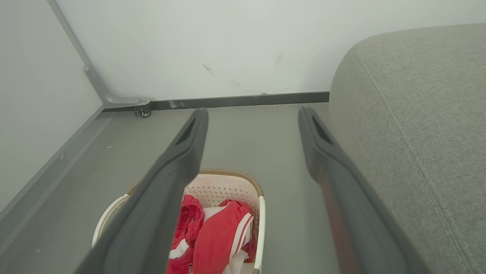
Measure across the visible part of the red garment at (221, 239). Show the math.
True size: about 8.6 cm
Endpoints: (204, 223), (236, 253)
Size in pixels = sqrt((236 - 204)^2 + (253 - 223)^2) = 44 px
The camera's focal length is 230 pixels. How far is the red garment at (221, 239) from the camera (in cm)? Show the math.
Depth = focal length * true size / size in pixels = 230 * 8.6 / 44 = 45.0 cm
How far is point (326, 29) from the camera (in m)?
0.709
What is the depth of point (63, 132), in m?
0.797
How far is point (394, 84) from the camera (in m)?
0.330
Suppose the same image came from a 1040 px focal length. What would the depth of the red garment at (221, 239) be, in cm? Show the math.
Depth = focal length * true size / size in pixels = 1040 * 8.6 / 44 = 203.3 cm
